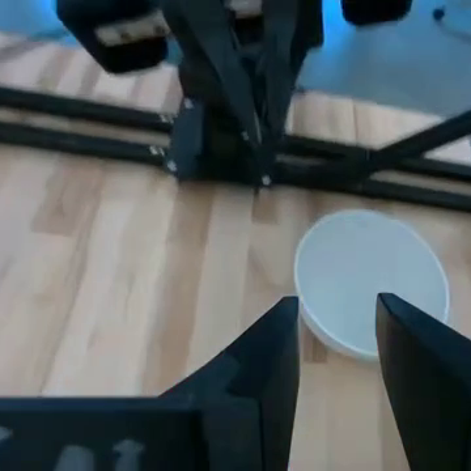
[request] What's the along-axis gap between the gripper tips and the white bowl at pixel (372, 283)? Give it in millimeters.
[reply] about 308 mm
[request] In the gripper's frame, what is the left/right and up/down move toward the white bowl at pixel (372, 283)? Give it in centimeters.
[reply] right 6.7 cm, down 14.0 cm
